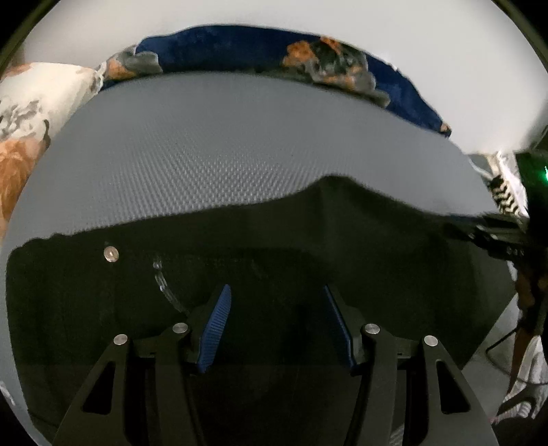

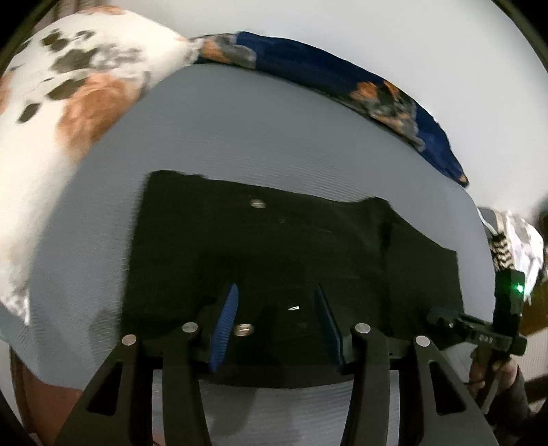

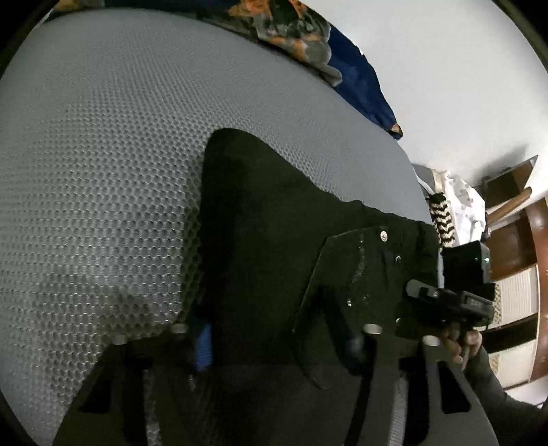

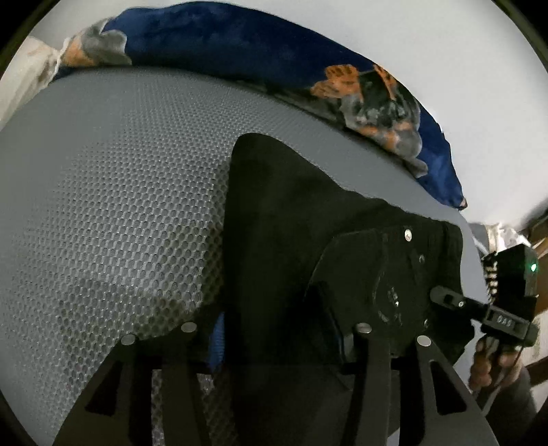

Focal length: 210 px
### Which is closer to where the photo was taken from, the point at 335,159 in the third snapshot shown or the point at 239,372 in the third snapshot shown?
the point at 239,372 in the third snapshot shown

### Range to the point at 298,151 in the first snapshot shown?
242 mm

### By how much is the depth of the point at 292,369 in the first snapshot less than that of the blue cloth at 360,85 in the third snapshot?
271 mm

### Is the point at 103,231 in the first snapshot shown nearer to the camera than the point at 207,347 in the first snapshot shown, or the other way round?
the point at 207,347 in the first snapshot shown

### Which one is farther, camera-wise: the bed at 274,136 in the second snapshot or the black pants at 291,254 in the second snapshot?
the bed

